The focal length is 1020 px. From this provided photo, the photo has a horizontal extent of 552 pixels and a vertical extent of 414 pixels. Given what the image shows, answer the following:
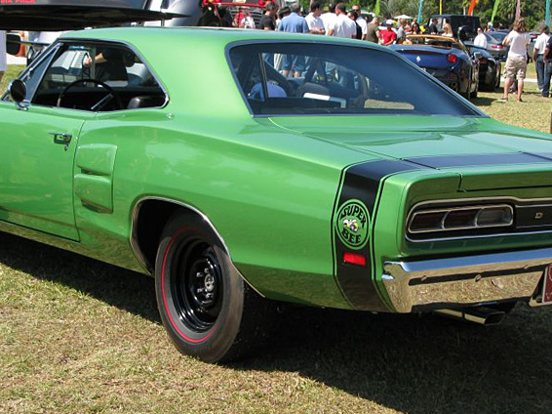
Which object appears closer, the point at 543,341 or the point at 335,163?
the point at 335,163

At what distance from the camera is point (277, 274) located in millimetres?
3986

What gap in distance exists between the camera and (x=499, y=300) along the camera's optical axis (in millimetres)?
3807

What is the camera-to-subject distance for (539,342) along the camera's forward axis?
203 inches

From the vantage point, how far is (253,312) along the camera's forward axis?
4.34 m

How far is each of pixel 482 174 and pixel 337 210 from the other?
1.77 feet

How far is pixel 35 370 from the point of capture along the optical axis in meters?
4.50

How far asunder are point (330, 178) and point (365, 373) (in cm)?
121

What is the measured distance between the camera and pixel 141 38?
5259 millimetres

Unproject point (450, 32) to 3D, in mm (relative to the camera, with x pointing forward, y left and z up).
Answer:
(24469, -4216, 4217)

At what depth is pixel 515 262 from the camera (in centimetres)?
374

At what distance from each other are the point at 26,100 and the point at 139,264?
148cm

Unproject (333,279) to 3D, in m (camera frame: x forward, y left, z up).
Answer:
(3.75, -0.21, -0.27)

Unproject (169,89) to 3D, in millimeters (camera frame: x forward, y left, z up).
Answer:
(4803, 501, 553)

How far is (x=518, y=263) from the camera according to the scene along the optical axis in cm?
375

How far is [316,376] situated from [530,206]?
4.23ft

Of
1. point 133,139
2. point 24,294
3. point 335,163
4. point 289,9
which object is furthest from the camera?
point 289,9

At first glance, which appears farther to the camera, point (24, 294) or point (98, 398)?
point (24, 294)

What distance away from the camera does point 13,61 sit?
75.8 feet

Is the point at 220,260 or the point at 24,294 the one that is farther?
the point at 24,294

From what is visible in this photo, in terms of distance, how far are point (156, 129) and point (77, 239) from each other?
2.85 feet

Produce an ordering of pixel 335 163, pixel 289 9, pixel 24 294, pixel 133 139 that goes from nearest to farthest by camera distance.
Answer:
pixel 335 163
pixel 133 139
pixel 24 294
pixel 289 9

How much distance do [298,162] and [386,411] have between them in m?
1.10
